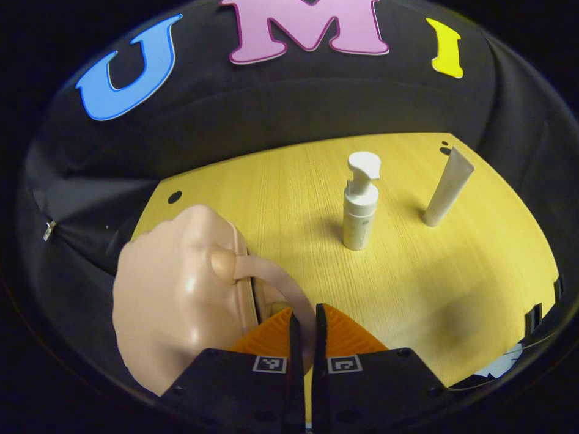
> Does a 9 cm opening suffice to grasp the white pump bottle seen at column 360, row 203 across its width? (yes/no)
Yes.
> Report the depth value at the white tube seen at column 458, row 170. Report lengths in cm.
Roughly 22 cm.
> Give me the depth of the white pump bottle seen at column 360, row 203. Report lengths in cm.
Roughly 23 cm.
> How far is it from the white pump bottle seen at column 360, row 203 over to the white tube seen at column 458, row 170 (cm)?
Roughly 16 cm.
